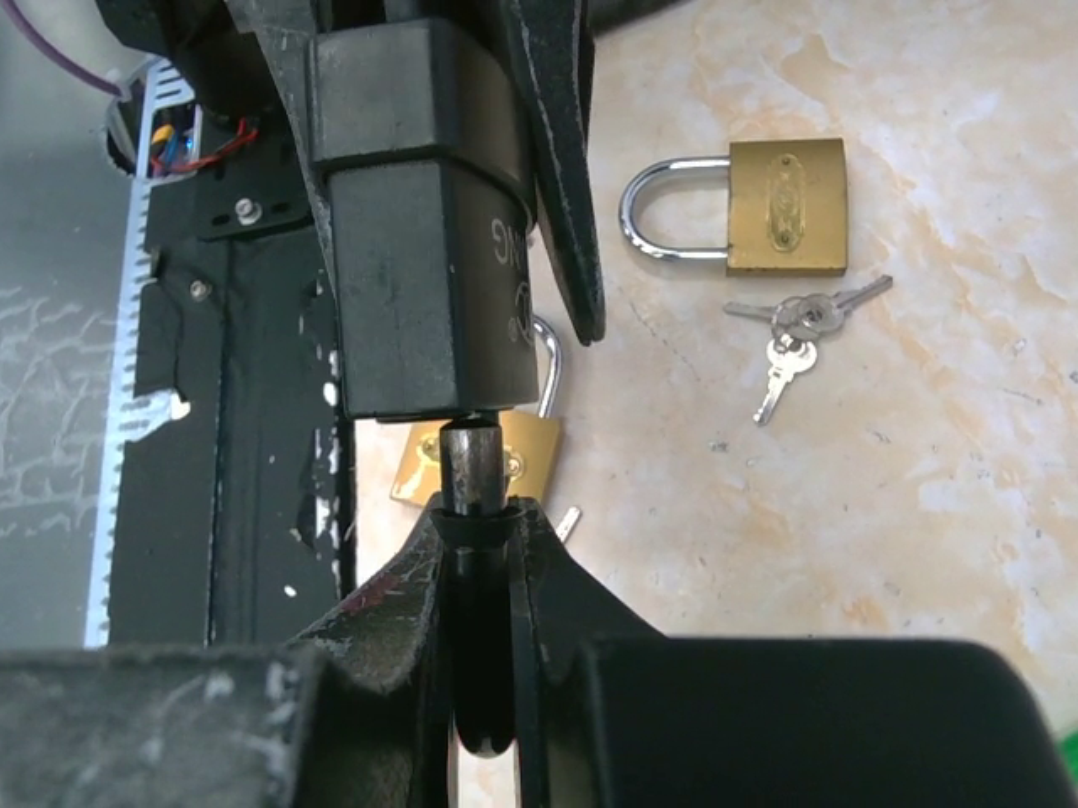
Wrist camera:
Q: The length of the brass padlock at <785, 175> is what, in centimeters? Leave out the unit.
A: 9.9
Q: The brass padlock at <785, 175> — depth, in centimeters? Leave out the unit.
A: 32.6
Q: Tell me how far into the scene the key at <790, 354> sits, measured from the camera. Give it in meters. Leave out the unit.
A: 0.314
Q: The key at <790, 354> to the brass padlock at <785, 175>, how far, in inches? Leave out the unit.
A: 3.2
